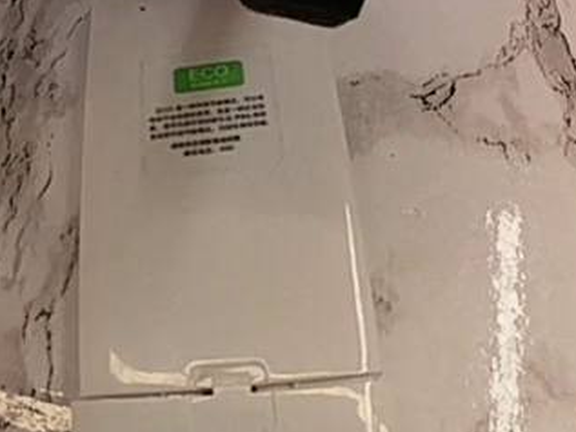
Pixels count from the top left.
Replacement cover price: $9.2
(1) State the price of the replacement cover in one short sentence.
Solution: The replacement cover costs $9.2.
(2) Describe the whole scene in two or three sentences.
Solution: A white rectangular plastic object with a green ECO label lies on a glossy, marble-patterned surface. It has a small latch-like tab near the bottom of the photo, and part of a black object shows at the top edge. A bright streak of light reflects off the surface on the right.
(3) distance from camera to the point seen at (x=215, y=293), in cm? Reply in plain English.
Solution: It's 10.9 cm away.
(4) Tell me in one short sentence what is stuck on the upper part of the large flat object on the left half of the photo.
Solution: It is a label with a green ECO logo and lines of dark text.
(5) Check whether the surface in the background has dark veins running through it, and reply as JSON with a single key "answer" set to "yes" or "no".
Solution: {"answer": "yes"}
